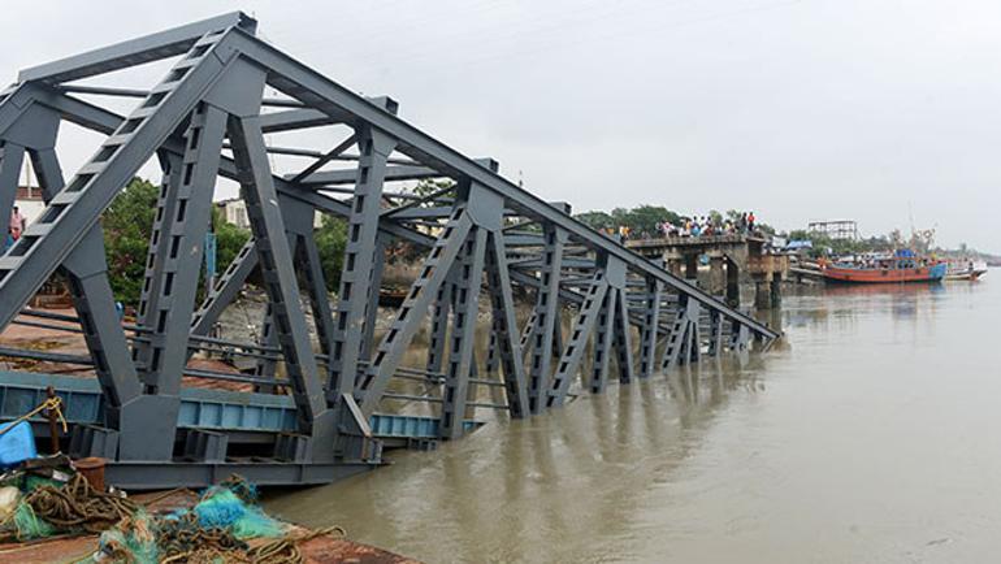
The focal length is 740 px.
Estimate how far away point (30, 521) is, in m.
4.852
